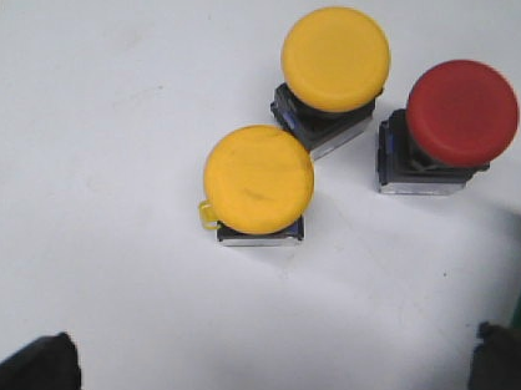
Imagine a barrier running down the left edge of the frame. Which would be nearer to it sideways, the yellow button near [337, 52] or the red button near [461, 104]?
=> the yellow button
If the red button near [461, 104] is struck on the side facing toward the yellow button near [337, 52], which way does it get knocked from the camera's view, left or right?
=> right
